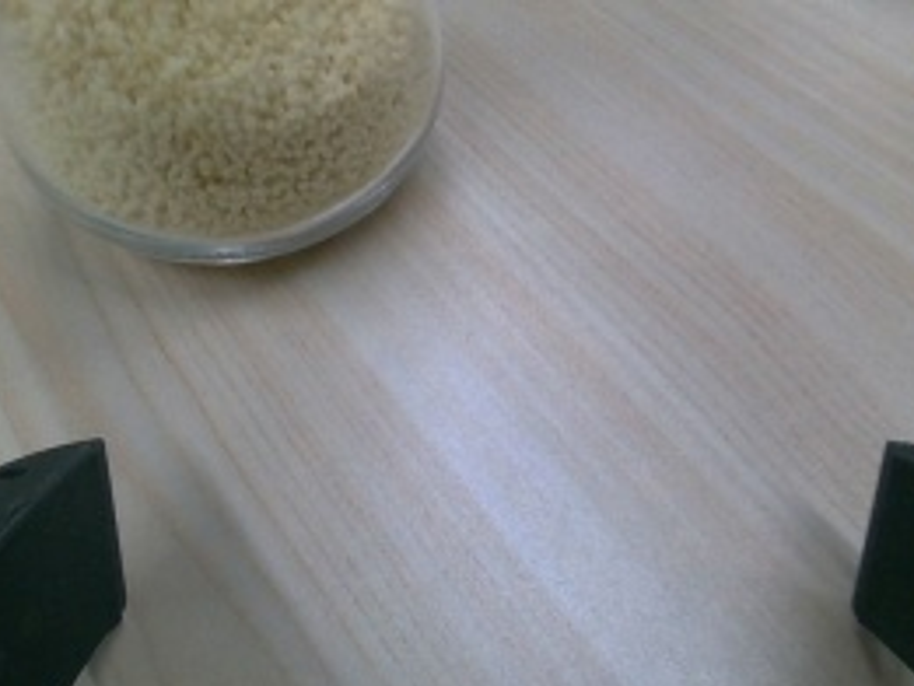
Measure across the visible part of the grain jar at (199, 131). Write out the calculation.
True size ≈ 8.1 cm
Endpoints: (8, 131), (428, 131)
Size in pixels = 428 - 8 = 420 px
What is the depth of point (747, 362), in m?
0.147
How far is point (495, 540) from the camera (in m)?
0.131
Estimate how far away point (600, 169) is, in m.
0.170
